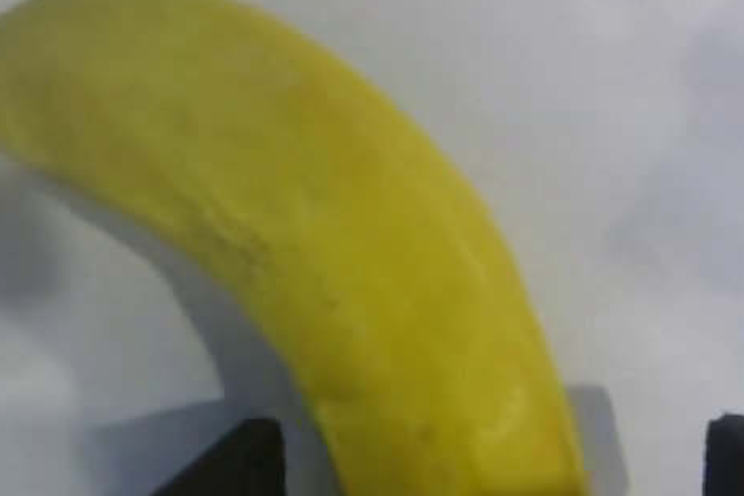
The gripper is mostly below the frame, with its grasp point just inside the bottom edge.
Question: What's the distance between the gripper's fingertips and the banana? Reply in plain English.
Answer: Estimated at 7.0 cm.

